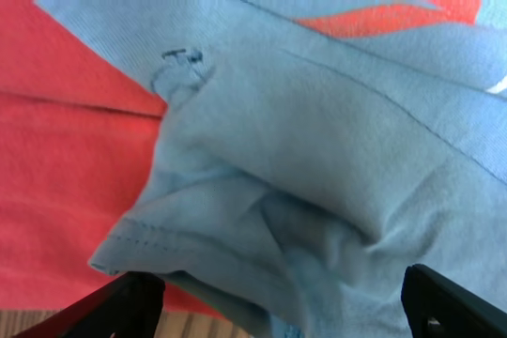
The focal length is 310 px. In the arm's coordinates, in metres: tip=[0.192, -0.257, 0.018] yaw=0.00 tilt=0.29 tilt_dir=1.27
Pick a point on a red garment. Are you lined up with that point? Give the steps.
Red garment: at (51, 160)
Where the gripper would land: (278, 258)
Error right in the picture: about -0.079 m
Error up in the picture: about 0.035 m
Picture right, in the arm's axes = (cos(yaw), sin(yaw)) = (cos(0.00), sin(0.00)) = (1.000, 0.000)
Picture up, in the arm's axes = (-sin(yaw), cos(yaw)) = (0.000, 1.000)
Move = error right * picture right + error up * picture up = -0.079 * (1.000, 0.000) + 0.035 * (0.000, 1.000) = (-0.079, 0.035) m
Goal = tip + move = (0.192, -0.257) + (-0.079, 0.035) = (0.113, -0.222) m
Length of the move = sqrt((-0.079)^2 + 0.035^2) = 0.086 m
Lined up (within 0.02 m)? 0.086 >= 0.02, so no
